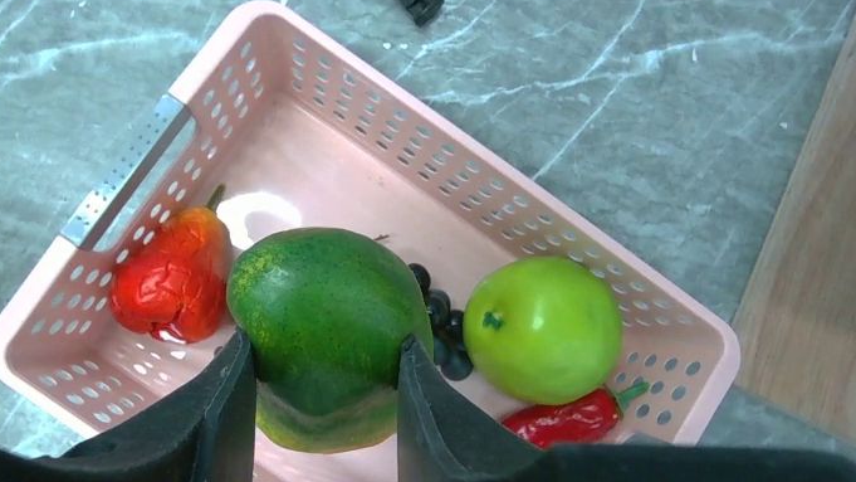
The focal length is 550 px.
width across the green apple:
0.078 m
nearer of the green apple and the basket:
The green apple
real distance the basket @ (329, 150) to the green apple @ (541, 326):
0.162 m
